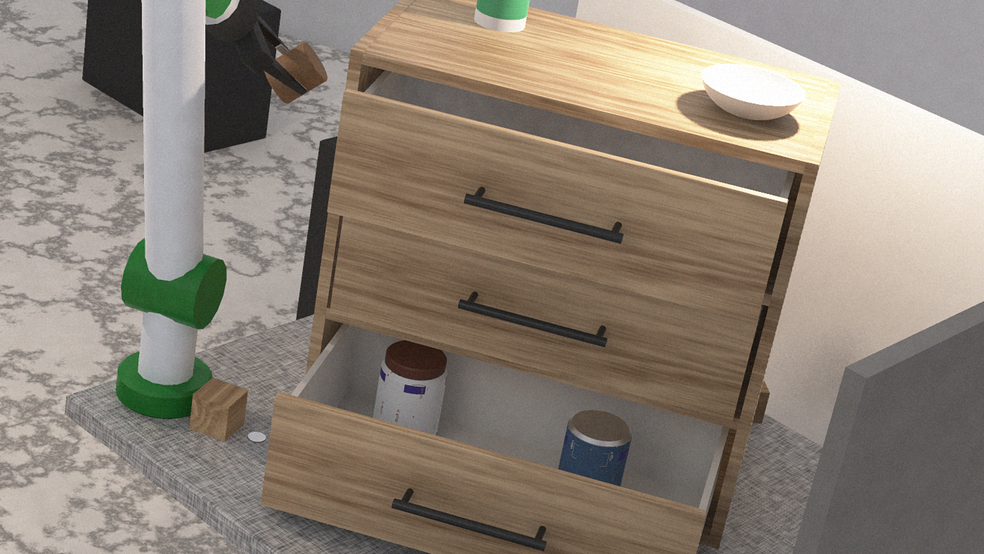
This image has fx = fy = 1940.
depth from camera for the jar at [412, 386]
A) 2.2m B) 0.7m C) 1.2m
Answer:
A
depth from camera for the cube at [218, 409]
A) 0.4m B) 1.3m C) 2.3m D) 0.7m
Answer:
C
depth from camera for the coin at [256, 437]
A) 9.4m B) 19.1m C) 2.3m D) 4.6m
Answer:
C
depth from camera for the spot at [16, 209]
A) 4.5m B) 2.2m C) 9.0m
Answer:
A
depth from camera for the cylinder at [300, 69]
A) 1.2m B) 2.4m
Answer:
B
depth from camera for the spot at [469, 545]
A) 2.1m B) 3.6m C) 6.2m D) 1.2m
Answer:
A
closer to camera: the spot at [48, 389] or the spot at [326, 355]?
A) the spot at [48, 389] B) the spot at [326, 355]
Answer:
B
